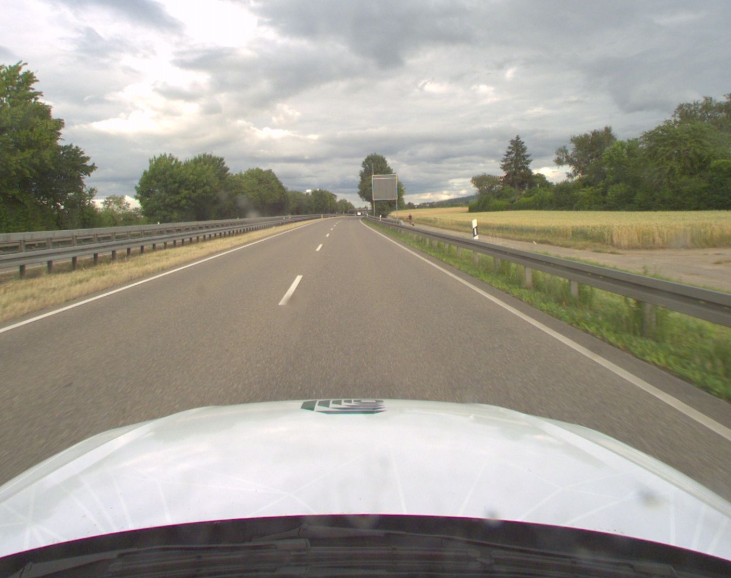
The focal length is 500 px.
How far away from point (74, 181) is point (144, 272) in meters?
25.4

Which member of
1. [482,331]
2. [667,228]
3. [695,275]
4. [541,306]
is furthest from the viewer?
[667,228]

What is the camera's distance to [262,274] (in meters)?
12.4

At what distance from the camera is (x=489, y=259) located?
14079 mm

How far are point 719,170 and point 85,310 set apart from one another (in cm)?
5794

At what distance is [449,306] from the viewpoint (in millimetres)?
7965

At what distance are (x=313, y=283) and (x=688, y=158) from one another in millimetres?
63021

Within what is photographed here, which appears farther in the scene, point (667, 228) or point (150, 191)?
point (150, 191)

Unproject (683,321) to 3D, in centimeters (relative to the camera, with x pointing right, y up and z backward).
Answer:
(443, -40, -754)

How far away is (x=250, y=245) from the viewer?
2356 centimetres

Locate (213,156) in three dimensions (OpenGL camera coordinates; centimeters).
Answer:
(-2432, 2058, -7582)

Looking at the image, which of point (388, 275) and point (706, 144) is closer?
point (388, 275)

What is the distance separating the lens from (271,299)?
8747 millimetres

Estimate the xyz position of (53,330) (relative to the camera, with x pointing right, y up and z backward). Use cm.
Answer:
(-410, -53, -648)

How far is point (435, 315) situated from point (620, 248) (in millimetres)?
20740

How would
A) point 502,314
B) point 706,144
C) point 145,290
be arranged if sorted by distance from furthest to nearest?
1. point 706,144
2. point 145,290
3. point 502,314

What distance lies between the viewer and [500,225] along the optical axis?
143 ft

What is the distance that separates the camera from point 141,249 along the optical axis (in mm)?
21928

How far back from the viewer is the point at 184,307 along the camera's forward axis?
8.05 metres

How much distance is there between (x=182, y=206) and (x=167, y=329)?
61.8 metres

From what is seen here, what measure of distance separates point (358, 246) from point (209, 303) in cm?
1317

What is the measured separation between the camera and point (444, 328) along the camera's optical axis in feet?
21.8
